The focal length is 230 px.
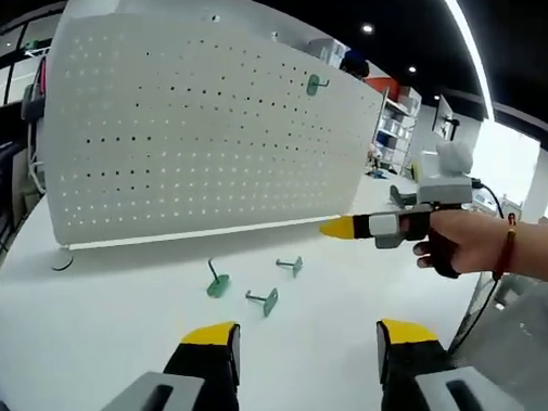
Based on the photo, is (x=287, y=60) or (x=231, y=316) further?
(x=287, y=60)

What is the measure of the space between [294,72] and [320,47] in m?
2.92

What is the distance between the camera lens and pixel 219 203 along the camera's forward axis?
41.8 centimetres

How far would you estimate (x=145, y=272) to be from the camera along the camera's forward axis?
0.29 metres

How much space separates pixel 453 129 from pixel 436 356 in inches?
93.03

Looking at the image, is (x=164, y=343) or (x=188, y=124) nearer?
(x=164, y=343)

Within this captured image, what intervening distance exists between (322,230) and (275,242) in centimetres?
19.4

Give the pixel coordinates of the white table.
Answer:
(93, 320)

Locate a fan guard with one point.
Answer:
(527, 342)

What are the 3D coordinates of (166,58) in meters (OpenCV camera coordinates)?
(-0.165, -0.216, 0.259)

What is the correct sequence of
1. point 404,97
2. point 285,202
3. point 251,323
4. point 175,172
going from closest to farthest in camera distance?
point 251,323 → point 175,172 → point 285,202 → point 404,97

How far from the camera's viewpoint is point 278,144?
43.1 cm

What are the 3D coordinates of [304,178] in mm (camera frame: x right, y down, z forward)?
(66, -60, 502)

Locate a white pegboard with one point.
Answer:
[202,136]

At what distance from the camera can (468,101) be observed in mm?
3459

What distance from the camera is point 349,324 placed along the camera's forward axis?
0.27 meters

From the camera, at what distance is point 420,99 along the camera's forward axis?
4029 mm

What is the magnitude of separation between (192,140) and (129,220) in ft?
0.56

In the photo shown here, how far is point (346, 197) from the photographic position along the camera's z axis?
616 millimetres

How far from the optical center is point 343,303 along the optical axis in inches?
12.30
